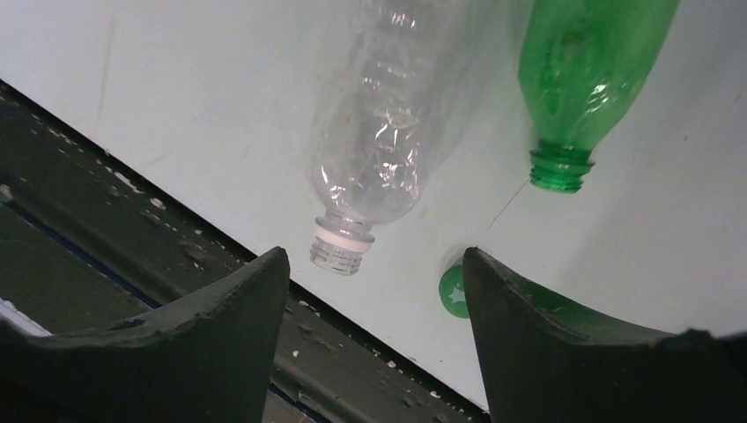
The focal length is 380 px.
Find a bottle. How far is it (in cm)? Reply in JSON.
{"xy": [595, 39], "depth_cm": 16.7}
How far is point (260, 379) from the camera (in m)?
0.116
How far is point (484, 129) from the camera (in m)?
0.217
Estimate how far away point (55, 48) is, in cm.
23.2
